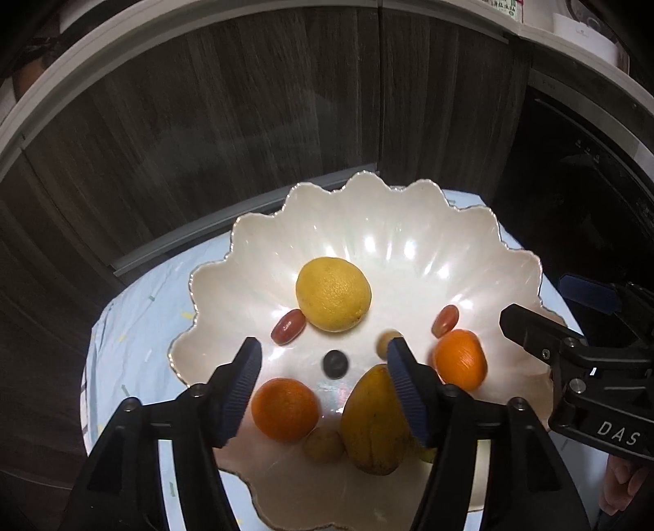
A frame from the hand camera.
[request] The spot at (x=431, y=149) is how far from the camera?
[reply] Approximately 458 millimeters
[request] Looking at this photo, is the spot at (x=215, y=201) farther from the camera than the spot at (x=260, y=264)?
[reply] Yes
[request] Okay, the spot at (x=160, y=131) versus the spot at (x=507, y=354): which one's closer to the camera?
[reply] The spot at (x=507, y=354)
[request] distance from camera to the spot at (x=307, y=379)?
[reply] Approximately 185 millimeters
[request] distance from camera to the spot at (x=288, y=267)?
[reply] Approximately 224 millimeters
[request] Determine the distance from the spot at (x=160, y=131) to the spot at (x=260, y=264).
[reply] Approximately 265 millimeters
